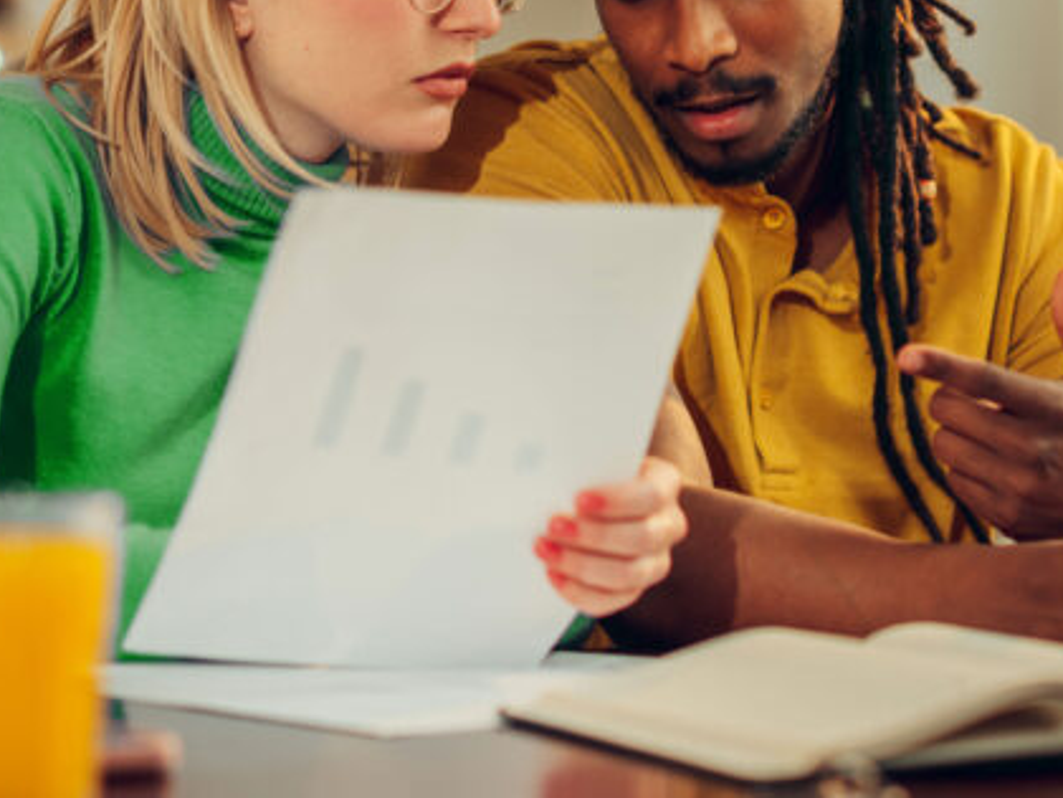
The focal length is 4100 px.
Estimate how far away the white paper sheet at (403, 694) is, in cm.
223.3
